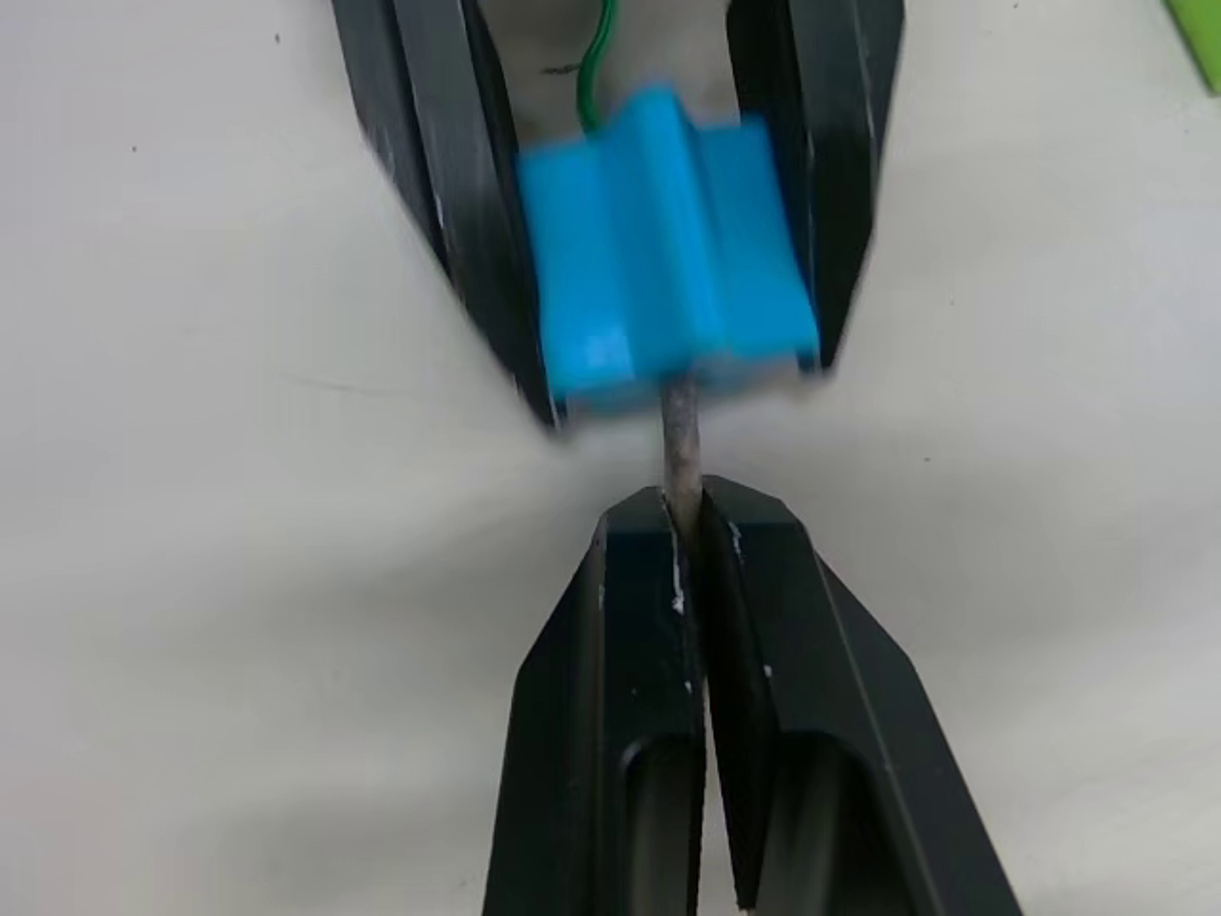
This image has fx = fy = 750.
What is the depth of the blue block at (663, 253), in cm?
8.4
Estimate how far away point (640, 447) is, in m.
0.102
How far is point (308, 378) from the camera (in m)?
0.102
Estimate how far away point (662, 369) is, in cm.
8.4
